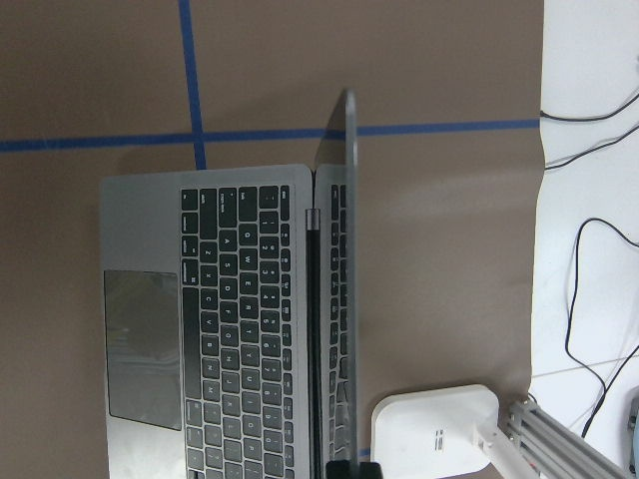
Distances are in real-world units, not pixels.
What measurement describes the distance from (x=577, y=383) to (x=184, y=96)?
2.432 feet

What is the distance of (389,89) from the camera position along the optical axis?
1.640 ft

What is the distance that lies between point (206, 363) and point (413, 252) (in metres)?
0.273

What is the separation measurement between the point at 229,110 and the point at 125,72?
0.101 metres

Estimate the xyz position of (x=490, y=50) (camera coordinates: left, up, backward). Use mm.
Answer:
(-192, 215, -519)

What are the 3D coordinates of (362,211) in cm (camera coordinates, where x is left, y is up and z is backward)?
(-4.8, 3.4, -51.8)

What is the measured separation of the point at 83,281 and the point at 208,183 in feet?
0.634

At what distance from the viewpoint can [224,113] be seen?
46.4 centimetres

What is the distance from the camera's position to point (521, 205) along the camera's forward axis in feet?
1.859

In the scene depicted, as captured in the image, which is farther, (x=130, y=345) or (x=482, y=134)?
(x=482, y=134)

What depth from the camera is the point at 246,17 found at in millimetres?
453

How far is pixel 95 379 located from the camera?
485mm

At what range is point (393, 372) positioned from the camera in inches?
22.35

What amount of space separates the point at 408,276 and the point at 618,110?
0.414 metres

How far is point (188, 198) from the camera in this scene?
378mm

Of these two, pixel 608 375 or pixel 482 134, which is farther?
pixel 608 375

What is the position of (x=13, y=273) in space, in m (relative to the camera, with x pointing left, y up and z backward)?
(0.297, -0.031, -0.448)

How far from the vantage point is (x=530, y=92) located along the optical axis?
54.1cm

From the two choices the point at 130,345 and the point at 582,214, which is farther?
the point at 582,214

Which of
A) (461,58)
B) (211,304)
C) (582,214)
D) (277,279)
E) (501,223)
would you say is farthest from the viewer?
(582,214)

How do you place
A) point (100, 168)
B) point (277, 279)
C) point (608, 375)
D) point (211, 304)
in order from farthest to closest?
1. point (608, 375)
2. point (100, 168)
3. point (211, 304)
4. point (277, 279)

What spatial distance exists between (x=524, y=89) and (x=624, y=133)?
0.251 m

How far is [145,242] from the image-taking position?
0.391 m
